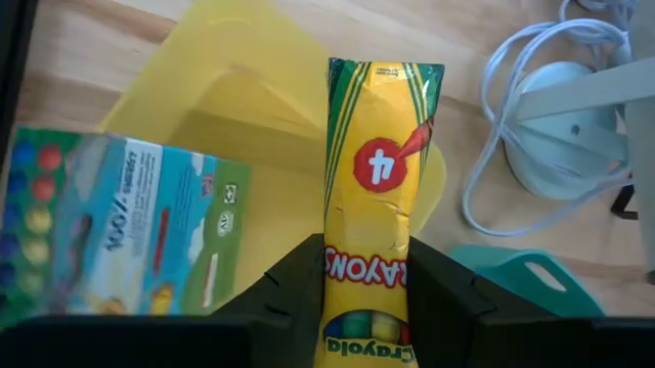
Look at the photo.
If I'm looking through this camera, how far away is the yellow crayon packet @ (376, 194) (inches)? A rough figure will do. 3 in.
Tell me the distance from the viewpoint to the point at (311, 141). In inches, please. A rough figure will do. 8 in.
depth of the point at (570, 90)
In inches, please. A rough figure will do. 7 in.
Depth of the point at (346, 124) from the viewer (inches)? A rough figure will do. 3 in.
